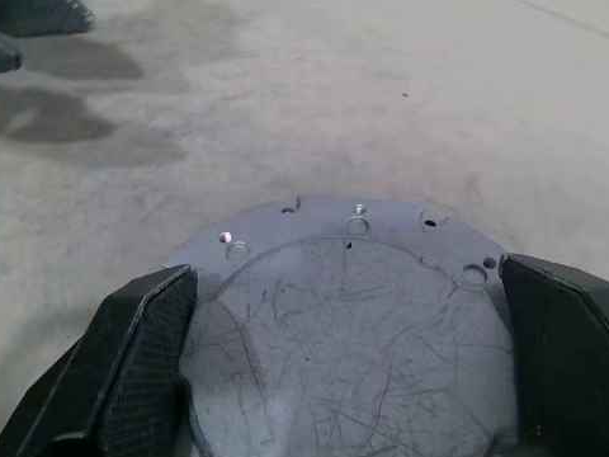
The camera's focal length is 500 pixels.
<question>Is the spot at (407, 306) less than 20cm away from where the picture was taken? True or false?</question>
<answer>True.</answer>
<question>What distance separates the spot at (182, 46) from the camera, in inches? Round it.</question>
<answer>9in.</answer>
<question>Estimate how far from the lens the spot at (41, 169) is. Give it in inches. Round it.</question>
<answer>7in.</answer>
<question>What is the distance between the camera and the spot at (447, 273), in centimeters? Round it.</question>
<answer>11cm.</answer>
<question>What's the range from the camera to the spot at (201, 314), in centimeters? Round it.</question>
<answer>10cm.</answer>
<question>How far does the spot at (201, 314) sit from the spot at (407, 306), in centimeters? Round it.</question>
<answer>4cm.</answer>
